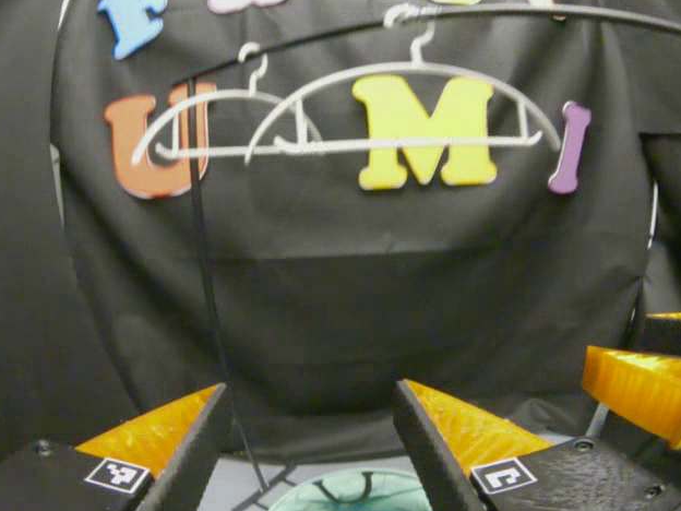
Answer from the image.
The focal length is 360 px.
is the camera less than 20 inches away from the surface at [299, 132]
no
Say whether the surface at [298, 153] sits closer to the lens than the surface at [164, 366] does.
yes
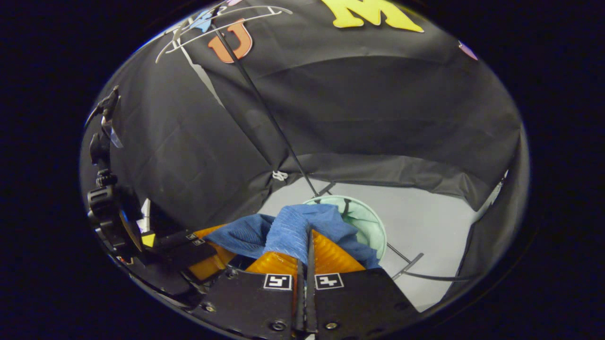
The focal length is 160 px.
is the camera less than 10 inches away from the grey floor at pixel [425, 226]
no
Say whether the surface at [272, 148] sits closer to the lens than the surface at [290, 77] does.
no
